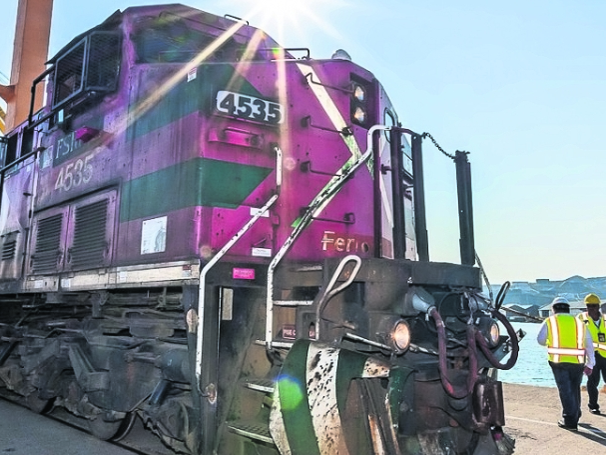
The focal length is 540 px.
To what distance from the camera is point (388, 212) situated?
14.6 ft

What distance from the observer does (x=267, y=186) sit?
401 cm

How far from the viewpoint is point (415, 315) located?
3.00 meters

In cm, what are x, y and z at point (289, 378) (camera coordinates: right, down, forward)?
(-8, 76, 273)

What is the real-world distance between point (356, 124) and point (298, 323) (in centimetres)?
189

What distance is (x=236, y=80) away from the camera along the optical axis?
12.8 ft

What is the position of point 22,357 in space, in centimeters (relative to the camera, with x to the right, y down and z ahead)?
(-319, 147, 601)

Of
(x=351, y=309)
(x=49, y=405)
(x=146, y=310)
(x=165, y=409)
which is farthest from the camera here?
(x=49, y=405)

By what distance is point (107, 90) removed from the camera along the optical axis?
457 cm

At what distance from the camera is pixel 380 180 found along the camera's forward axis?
391 cm

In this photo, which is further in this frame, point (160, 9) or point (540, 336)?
point (540, 336)

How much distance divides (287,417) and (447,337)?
1.01 meters

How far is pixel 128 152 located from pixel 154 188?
600 mm

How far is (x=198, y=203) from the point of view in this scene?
3.64 metres

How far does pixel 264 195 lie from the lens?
13.1ft

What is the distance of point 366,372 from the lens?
2.76 meters

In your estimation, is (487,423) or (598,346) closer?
(487,423)

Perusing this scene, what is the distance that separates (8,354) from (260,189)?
4.60 m

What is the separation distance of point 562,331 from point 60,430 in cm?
566

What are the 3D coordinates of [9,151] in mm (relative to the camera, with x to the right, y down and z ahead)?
(-3980, -1031, 7118)

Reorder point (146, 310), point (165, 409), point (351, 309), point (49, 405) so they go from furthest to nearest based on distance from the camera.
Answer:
1. point (49, 405)
2. point (146, 310)
3. point (165, 409)
4. point (351, 309)

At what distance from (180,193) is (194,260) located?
55 centimetres

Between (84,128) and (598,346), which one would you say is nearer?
(84,128)
